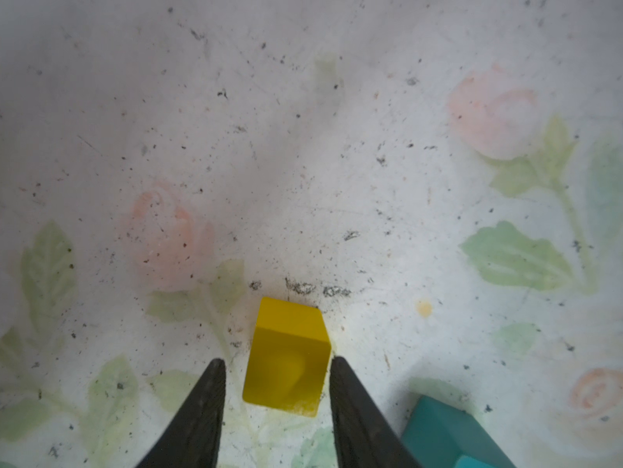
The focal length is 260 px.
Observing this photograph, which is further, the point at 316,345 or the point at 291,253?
the point at 291,253

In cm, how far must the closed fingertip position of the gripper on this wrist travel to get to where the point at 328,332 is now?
4.4

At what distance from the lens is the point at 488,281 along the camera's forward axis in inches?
5.42

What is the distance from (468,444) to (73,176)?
0.21m

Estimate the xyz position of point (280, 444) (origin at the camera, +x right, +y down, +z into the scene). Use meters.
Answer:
(-0.017, 0.102, 0.138)

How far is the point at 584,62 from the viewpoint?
12.9 cm

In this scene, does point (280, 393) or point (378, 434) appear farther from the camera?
point (280, 393)

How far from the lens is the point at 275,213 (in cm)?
12.3

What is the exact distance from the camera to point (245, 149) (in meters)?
0.12

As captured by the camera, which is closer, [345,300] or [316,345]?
[316,345]

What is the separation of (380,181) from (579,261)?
100 millimetres

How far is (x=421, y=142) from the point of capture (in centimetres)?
12.6

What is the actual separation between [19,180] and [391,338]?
0.635ft

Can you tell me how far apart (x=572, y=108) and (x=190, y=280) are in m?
0.19

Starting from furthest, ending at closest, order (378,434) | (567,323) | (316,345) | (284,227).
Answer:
(567,323), (284,227), (316,345), (378,434)

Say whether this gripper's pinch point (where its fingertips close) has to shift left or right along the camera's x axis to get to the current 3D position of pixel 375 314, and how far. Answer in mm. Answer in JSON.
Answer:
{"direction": "right", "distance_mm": 43}

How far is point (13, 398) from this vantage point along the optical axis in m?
0.12

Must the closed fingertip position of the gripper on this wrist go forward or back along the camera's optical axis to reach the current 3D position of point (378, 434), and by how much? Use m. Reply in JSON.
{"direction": "back", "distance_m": 0.029}

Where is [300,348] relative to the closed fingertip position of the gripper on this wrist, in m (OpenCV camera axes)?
(0.008, -0.008, 0.005)

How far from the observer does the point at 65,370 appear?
121 millimetres

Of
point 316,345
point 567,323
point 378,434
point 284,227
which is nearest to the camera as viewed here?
point 378,434

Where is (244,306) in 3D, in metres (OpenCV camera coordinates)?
(-0.034, 0.033, 0.127)

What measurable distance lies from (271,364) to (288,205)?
0.208 ft

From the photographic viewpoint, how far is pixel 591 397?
0.496 ft

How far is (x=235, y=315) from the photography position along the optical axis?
4.99 inches

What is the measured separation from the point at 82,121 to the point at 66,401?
132 mm

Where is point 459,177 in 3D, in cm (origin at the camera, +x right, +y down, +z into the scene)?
(6.6, -2.5, 13.0)
